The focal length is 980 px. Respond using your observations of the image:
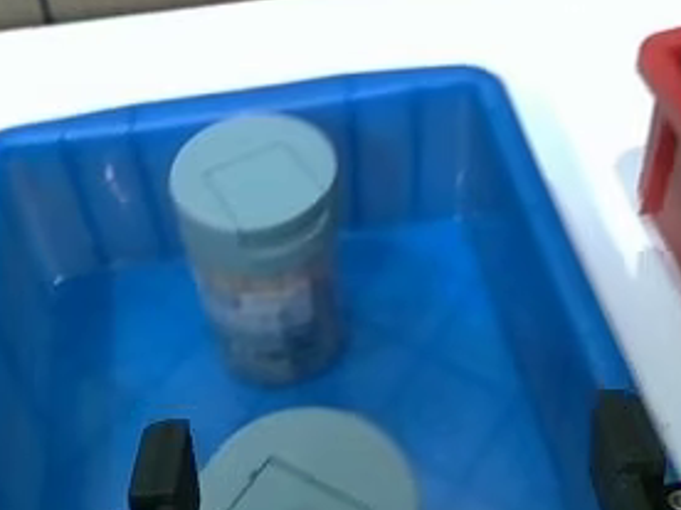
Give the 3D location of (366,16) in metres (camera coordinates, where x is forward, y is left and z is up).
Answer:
(0.476, -0.013, 0.120)

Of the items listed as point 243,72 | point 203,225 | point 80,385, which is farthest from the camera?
point 243,72

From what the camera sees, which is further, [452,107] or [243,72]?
[243,72]

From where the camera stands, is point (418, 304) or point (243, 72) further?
point (243, 72)

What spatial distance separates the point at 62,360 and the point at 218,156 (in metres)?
0.10

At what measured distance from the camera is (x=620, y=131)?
0.41 metres

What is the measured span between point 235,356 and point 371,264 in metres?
0.07

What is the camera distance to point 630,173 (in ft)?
1.30

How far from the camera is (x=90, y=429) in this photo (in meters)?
0.32

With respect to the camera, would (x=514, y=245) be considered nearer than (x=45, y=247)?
Yes

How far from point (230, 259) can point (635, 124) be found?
0.22 meters

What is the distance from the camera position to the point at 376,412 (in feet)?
1.05

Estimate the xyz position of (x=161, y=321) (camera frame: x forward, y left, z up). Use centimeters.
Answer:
(34.6, 6.2, -2.2)

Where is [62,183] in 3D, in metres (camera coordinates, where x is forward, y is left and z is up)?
(0.327, 0.093, 0.024)

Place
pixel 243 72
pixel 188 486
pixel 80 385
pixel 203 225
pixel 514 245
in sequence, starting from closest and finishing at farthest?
pixel 188 486 → pixel 203 225 → pixel 514 245 → pixel 80 385 → pixel 243 72

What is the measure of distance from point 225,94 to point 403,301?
9.6 centimetres

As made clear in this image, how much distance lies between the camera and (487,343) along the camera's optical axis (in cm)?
33.5

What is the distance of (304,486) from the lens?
0.21m

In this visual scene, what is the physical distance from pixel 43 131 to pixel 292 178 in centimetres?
9.4

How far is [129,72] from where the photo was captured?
17.78 inches

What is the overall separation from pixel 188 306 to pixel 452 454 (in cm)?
10.5

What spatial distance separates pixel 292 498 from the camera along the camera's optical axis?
0.21 meters

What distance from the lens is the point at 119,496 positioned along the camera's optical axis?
12.07 inches
